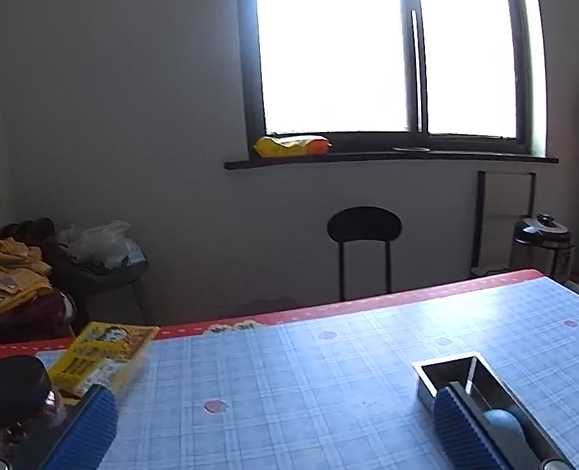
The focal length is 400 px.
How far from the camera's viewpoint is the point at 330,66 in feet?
4.693

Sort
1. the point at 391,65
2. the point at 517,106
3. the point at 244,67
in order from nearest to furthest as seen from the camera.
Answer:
the point at 244,67 → the point at 391,65 → the point at 517,106

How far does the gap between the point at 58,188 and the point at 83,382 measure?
3.209ft

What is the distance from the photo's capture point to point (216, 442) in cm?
38.6

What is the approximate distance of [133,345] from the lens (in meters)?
0.514

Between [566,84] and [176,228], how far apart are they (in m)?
1.938

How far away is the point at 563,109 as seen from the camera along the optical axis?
1.560 metres

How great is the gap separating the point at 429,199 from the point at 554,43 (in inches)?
44.38

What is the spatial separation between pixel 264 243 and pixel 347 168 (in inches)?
15.61

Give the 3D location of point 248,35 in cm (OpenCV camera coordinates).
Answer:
(-13.5, -70.5, 126.0)

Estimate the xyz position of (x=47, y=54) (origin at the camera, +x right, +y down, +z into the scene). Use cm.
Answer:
(-79.8, -63.7, 105.5)

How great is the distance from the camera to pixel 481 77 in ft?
5.250

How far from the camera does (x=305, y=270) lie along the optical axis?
1.440m

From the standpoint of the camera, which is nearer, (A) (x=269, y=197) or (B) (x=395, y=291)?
(A) (x=269, y=197)

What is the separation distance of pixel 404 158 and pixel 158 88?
911 mm

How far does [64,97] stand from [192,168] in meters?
0.520

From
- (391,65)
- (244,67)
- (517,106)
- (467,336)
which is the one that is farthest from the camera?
(517,106)

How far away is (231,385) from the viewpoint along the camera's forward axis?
488mm

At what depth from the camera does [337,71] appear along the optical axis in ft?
4.731

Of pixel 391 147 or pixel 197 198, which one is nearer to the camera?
pixel 197 198

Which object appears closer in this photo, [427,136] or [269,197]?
[269,197]

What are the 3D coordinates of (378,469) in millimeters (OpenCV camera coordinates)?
(92, 233, 339)

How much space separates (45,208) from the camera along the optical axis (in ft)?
3.829
